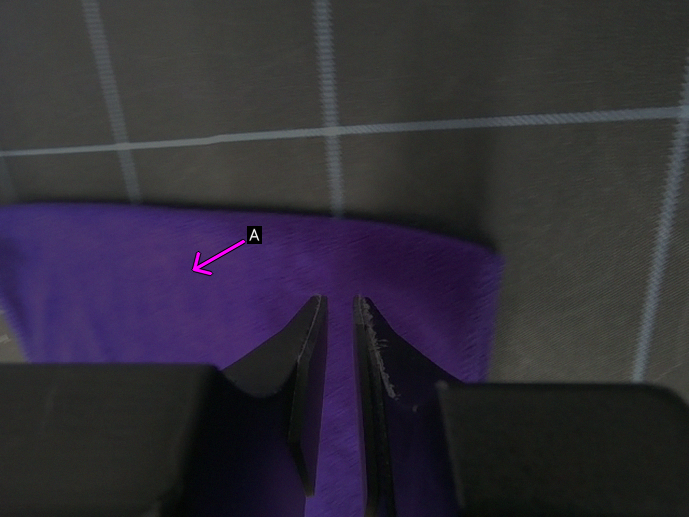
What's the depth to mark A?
about 200 millimetres

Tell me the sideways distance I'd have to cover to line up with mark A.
69 millimetres to the left

